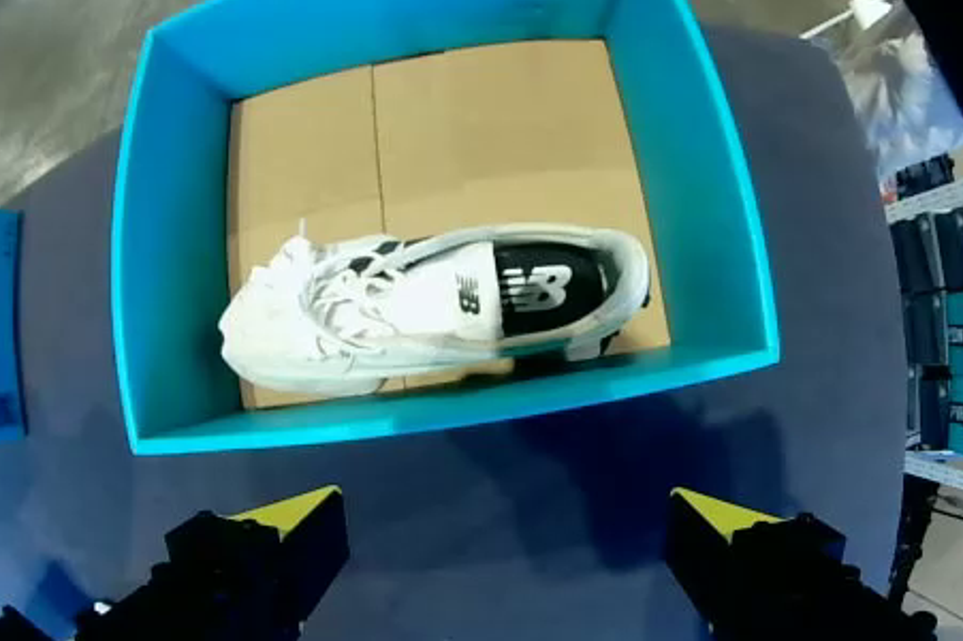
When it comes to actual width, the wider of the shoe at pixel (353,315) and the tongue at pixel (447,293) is the shoe.
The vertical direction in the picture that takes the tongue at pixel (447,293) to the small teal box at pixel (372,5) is up.
